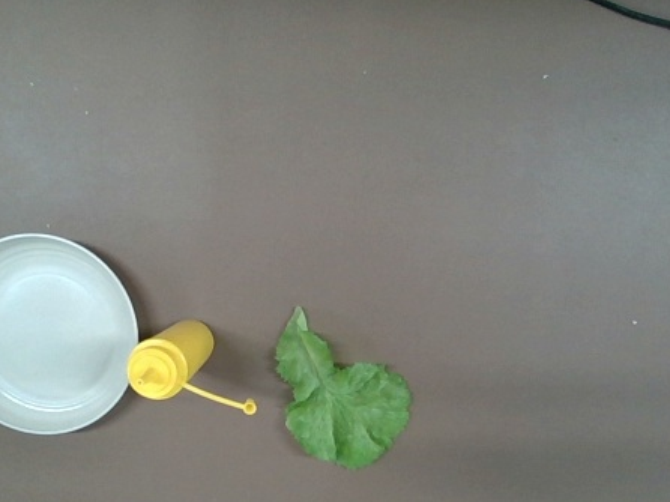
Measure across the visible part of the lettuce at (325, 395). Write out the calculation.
True size ≈ 14.1 cm
Endpoints: (277, 362), (392, 441)
Size in the image = √((392 - 277)² + (441 - 362)²) = 140 px
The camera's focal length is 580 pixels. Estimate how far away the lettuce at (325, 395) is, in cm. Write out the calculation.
Distance from the camera = focal length × true size / size in the image = 580 × 14.1 / 140 = 58.4 cm
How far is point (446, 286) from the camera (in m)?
0.566
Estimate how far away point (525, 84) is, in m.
0.535
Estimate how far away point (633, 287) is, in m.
0.558
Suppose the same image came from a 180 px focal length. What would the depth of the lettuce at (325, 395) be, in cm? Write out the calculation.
Distance from the camera = focal length × true size / size in the image = 180 × 14.1 / 140 = 18.1 cm
